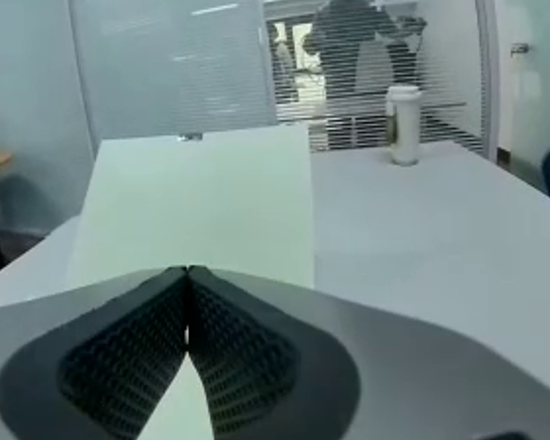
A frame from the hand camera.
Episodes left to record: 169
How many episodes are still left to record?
169 episodes
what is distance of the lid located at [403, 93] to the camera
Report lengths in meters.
0.68 m.
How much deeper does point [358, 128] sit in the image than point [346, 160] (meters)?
0.53 m.
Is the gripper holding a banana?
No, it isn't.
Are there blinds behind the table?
Yes, there are.
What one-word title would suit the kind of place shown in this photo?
Office
